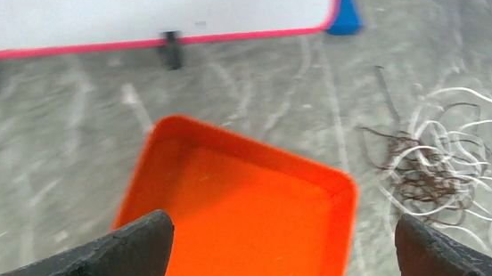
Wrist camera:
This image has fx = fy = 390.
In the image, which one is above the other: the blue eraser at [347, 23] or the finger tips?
The blue eraser at [347, 23].
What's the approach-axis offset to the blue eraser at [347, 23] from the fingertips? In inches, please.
Approximately 13.4 inches.
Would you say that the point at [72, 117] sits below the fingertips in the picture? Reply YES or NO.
NO.
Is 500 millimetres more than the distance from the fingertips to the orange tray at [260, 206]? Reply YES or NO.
YES.
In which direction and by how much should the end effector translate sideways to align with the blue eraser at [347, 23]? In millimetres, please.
61 millimetres right.
